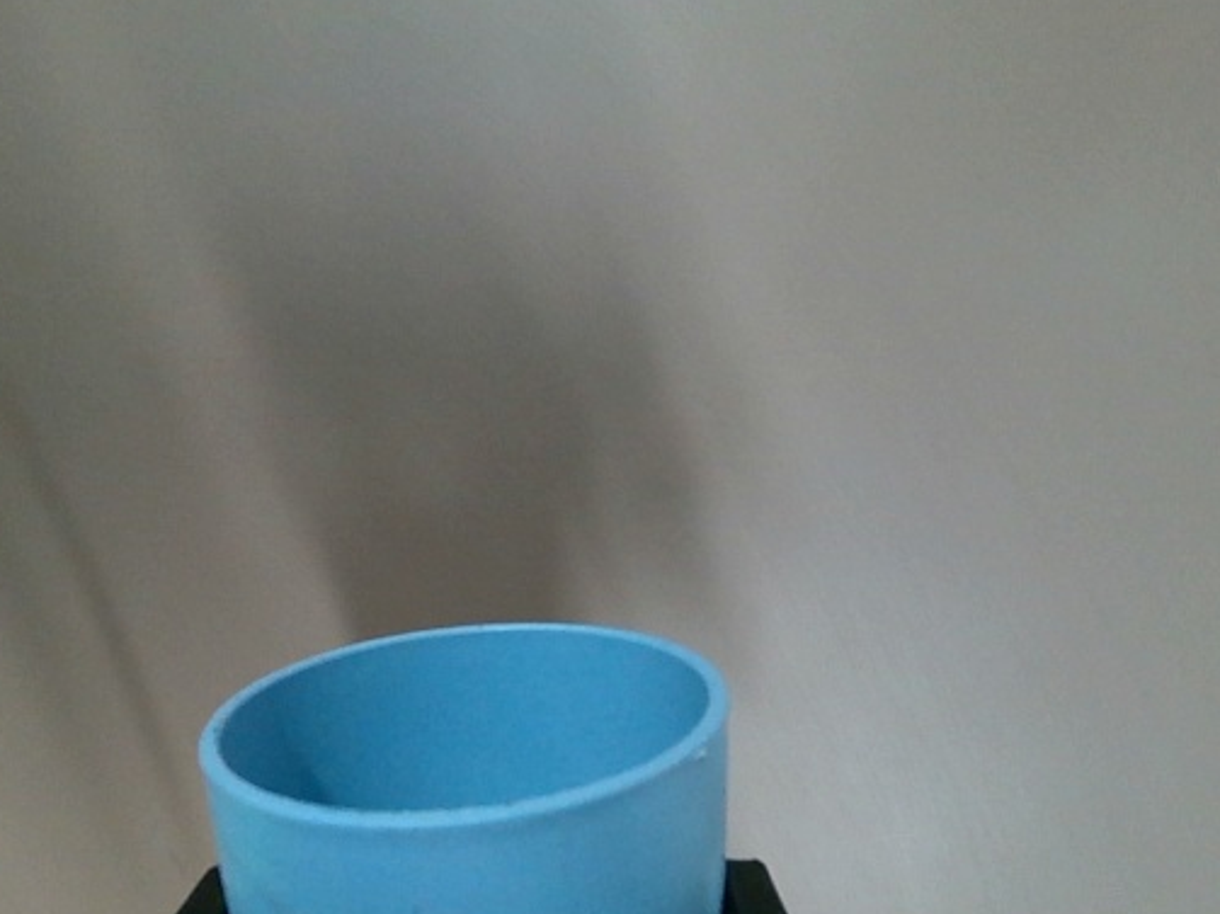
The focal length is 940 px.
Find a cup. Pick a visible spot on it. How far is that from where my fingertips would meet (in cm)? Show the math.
Where the fingertips would meet: at (489, 898), depth ≈ 16.4 cm
Cup: at (466, 818), depth ≈ 10.9 cm
Forward = object depth − fingertip depth = 10.9 − 16.4 = -5.5 cm
Right of the fingertips ≈ 0.1 cm
Down from the fingertips ≈ -2.9 cm
Distance = √(forward² + right² + down²) = √((-5.5)² + 0.1² + (-2.9)²) = 6.2 cm
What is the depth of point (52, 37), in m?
0.281
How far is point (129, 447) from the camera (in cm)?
29.0
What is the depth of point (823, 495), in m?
0.265
